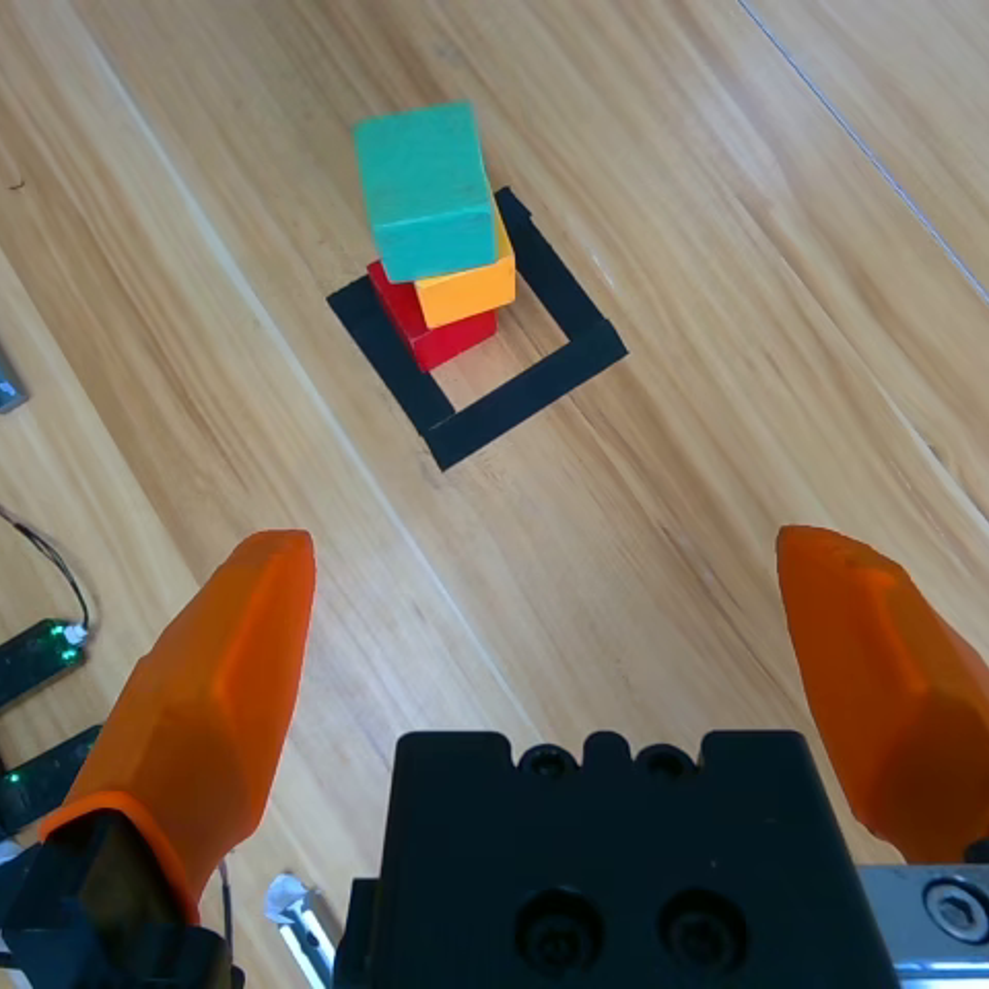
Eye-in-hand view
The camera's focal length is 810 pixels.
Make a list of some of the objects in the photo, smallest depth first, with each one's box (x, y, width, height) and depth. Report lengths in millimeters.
green block: [354, 103, 143, 179], 262 mm
orange block: [414, 210, 103, 118], 311 mm
silver metal tool: [264, 874, 72, 115], 327 mm
red block: [369, 262, 128, 109], 359 mm
black square tape outline: [328, 187, 298, 283], 375 mm

